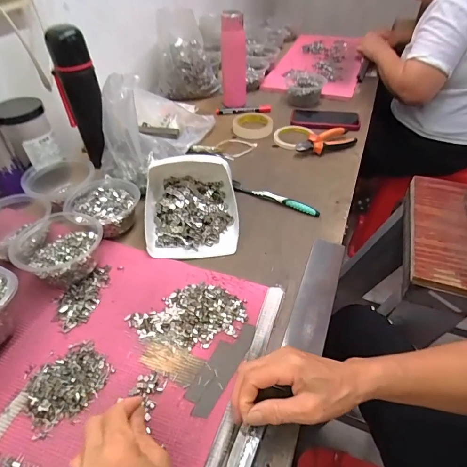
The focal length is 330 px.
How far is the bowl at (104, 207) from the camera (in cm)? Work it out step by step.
Opposite edges: (77, 189), (132, 226)
Actual size parallel to the image plane ≈ 11.4 cm
Size in the image = √((132 − 77)² + (226 − 189)²) = 66 px
Depth = focal length × actual size ÷ size in the image = 330 × 11.4 ÷ 66 = 57.0 cm
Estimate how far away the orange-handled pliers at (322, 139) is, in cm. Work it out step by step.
Opposite edges: (296, 151), (355, 137)
Actual size parallel to the image plane ≈ 13.3 cm
Size in the image = √((355 − 296)² + (151 − 137)²) = 61 px
Depth = focal length × actual size ÷ size in the image = 330 × 13.3 ÷ 61 = 72.0 cm
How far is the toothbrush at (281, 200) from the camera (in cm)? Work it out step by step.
Opposite edges: (232, 184), (320, 213)
Actual size parallel to the image plane ≈ 17.1 cm
Size in the image = √((320 − 232)² + (213 − 184)²) = 93 px
Depth = focal length × actual size ÷ size in the image = 330 × 17.1 ÷ 93 = 60.7 cm
